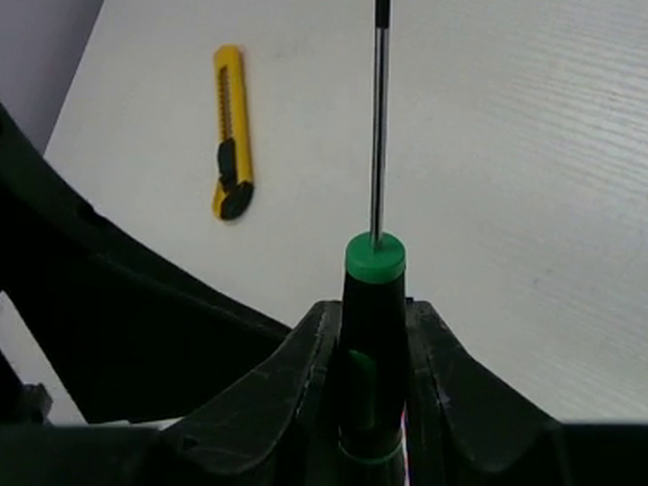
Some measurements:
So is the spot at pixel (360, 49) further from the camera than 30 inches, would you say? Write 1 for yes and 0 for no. 0
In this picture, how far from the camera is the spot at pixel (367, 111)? The depth is 15.1 inches.
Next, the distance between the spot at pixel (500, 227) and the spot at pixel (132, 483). Somewhere around 11.5 inches.
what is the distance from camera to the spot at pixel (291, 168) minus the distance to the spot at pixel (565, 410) By about 5.5 inches.
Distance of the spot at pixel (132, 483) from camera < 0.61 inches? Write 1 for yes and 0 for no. 0
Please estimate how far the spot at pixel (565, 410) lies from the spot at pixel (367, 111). 7.6 inches or so.
